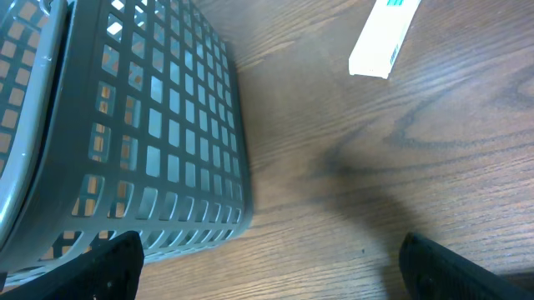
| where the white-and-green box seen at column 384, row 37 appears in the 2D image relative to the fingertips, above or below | above |
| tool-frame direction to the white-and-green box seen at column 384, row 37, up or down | up |
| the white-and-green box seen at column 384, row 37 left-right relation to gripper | right |
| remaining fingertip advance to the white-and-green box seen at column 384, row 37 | 29 cm |
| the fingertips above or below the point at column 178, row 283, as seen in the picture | above |
